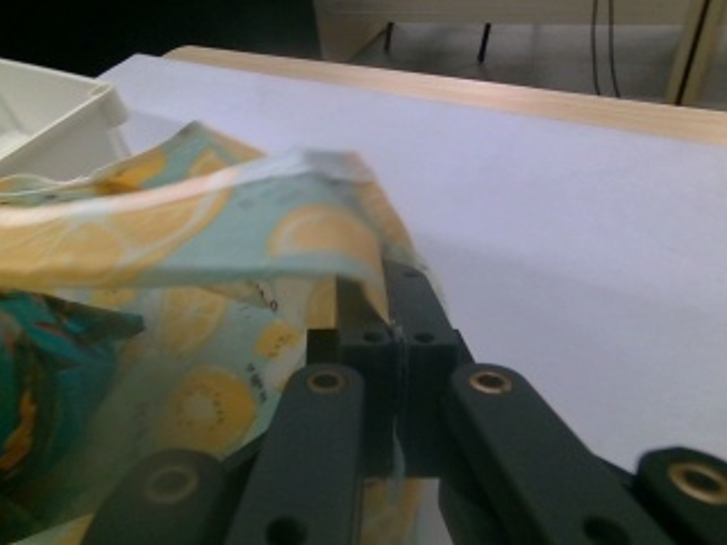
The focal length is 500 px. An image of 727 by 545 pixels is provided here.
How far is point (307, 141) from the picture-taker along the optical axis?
14.72 inches

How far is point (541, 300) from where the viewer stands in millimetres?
238

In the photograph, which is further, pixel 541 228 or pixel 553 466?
pixel 541 228

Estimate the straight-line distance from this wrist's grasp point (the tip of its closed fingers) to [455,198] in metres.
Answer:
0.198

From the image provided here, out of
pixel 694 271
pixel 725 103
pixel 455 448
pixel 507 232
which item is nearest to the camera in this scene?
pixel 455 448

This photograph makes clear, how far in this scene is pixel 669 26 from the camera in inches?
48.21

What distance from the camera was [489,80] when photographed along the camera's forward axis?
5.463 ft

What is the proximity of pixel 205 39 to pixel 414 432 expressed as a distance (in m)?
1.127

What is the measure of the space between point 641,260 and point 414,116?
0.189 meters

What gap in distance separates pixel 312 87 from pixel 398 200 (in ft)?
0.607

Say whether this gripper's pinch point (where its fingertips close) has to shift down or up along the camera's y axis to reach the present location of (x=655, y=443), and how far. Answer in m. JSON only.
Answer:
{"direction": "down", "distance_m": 0.056}

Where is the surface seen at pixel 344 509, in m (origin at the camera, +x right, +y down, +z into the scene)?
(-0.002, 0.023, 0.048)

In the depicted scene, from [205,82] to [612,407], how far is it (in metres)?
0.458

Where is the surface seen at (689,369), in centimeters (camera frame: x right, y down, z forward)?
(12.9, 3.8, 20.2)

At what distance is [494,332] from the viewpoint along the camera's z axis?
0.758 feet

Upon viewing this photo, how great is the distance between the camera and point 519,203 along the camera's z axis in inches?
11.13

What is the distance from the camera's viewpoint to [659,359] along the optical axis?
0.207 m

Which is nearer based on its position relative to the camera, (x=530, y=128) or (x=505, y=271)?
(x=505, y=271)

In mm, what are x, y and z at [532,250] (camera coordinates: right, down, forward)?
(86, -11, 259)

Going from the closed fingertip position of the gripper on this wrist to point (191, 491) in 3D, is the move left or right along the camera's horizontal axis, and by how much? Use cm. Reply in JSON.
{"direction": "left", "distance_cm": 2.0}

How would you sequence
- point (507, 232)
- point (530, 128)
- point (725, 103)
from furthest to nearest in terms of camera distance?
point (725, 103) > point (530, 128) > point (507, 232)

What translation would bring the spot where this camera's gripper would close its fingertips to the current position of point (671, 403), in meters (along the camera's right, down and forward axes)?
(0.115, 0.044, 0.082)

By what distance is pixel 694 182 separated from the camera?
267 mm

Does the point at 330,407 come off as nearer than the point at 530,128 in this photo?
Yes

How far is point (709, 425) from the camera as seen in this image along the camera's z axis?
18.7 cm

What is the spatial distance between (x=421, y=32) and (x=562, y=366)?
2.051 m

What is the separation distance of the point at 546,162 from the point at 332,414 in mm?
276
